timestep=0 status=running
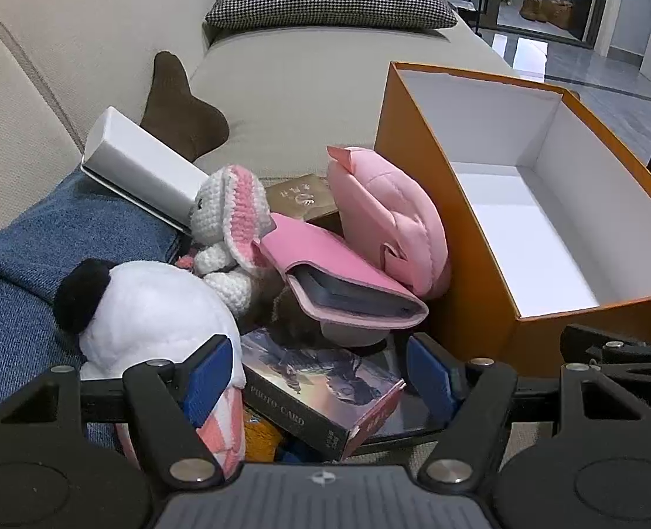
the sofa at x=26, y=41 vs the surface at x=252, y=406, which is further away The sofa at x=26, y=41
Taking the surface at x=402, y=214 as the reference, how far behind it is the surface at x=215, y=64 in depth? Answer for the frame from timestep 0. Around 42.0 cm
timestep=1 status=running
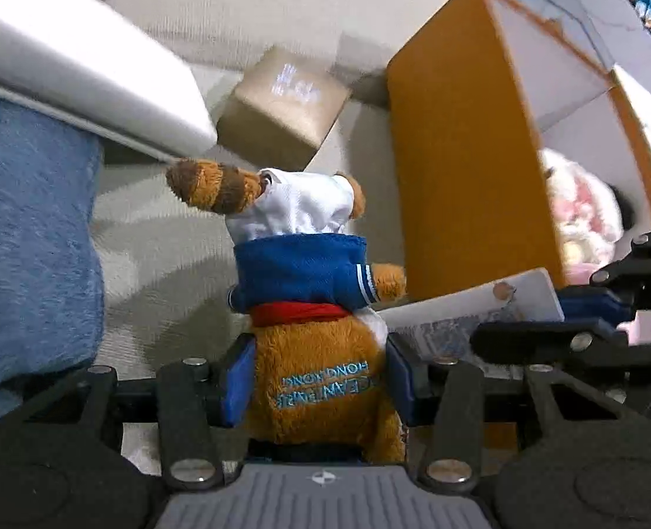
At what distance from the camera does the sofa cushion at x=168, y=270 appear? Around 19.5 cm
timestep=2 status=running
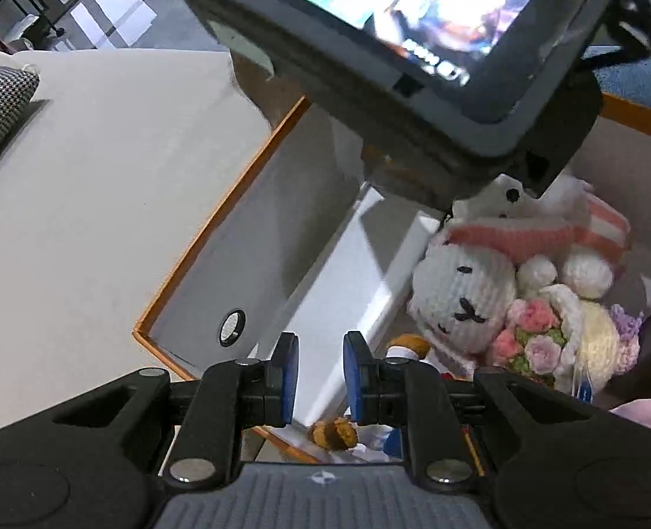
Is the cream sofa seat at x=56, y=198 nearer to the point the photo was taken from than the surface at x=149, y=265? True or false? False
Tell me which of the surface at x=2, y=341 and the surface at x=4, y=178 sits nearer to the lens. The surface at x=2, y=341
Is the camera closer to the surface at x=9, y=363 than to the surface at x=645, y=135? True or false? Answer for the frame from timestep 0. True
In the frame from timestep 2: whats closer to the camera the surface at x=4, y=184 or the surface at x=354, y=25 The surface at x=354, y=25
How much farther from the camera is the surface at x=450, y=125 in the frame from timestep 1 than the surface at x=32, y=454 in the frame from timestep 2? 17.1 cm
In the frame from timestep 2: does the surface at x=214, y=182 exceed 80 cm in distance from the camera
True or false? False
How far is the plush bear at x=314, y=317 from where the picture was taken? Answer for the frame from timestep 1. Around 12.7 cm
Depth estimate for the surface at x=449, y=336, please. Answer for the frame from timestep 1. Around 14.0 cm
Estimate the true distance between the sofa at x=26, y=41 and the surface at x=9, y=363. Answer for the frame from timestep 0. Around 34.1 cm
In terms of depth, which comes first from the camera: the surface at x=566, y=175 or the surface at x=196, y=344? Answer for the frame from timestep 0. The surface at x=196, y=344
